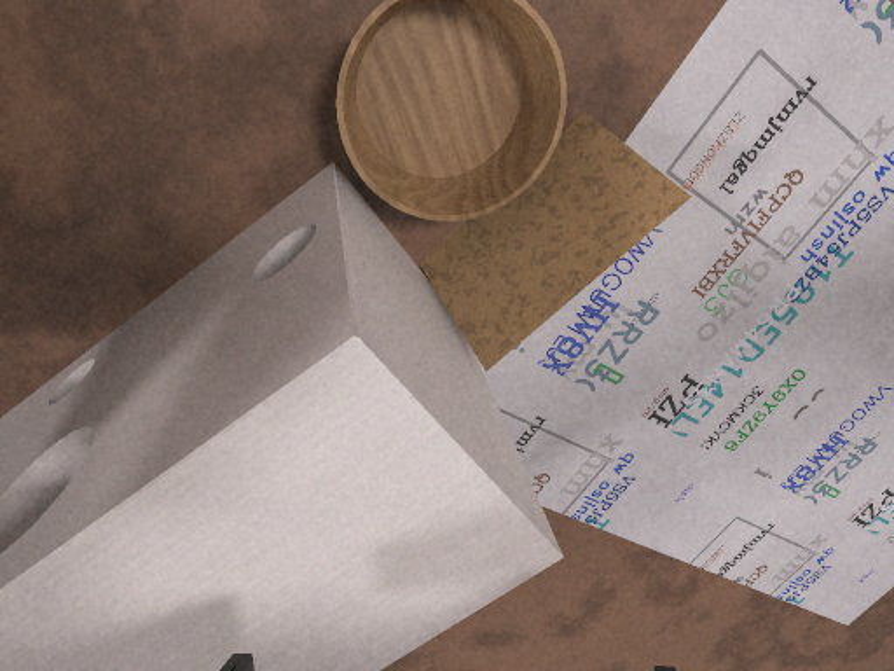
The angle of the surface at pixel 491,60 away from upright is 90 degrees.
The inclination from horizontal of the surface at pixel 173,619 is 0 degrees.
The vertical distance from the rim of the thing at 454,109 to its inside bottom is 21 millimetres.
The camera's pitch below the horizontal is 59 degrees.
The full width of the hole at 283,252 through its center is 20 millimetres.
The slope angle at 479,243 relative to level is 72 degrees.
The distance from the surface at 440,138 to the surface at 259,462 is 117 millimetres.
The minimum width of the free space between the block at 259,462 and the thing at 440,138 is 6 millimetres.
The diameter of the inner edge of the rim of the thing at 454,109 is 56 millimetres.
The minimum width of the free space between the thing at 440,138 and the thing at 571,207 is 9 millimetres.
